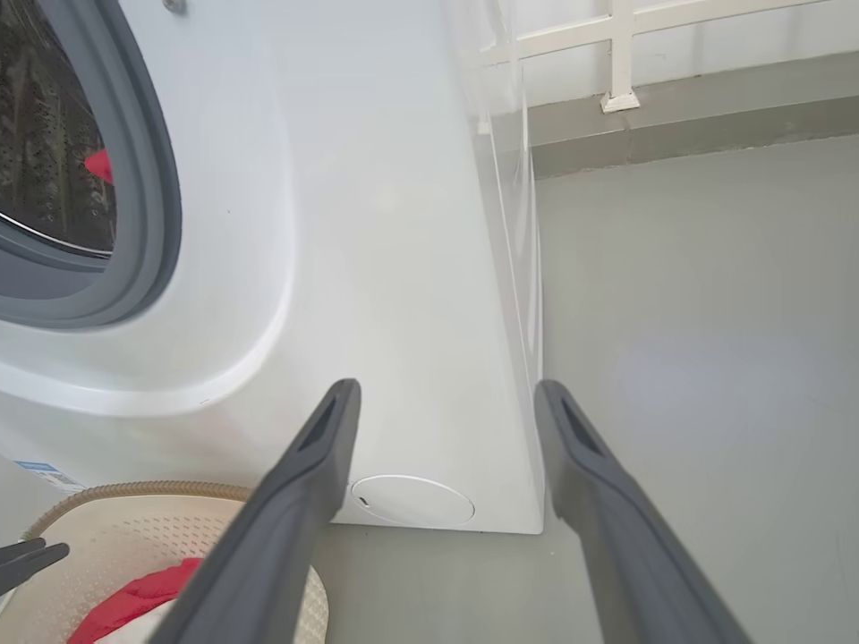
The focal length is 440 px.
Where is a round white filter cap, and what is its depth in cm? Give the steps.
Position in the image: (411, 502)
Opposite edges: (356, 498), (472, 504)
Span in the image = √((472 - 356)² + (504 - 498)²) = 116 px
True span ≈ 10.1 cm
Distance from the camera = focal length × true span / span in the image = 440 × 10.1 / 116 = 38.3 cm
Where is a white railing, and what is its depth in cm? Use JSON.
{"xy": [621, 55], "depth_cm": 75.2}
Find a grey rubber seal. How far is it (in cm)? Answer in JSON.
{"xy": [152, 179], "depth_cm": 19.8}
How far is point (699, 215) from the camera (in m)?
0.650
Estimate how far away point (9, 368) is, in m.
0.338
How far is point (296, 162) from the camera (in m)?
0.161
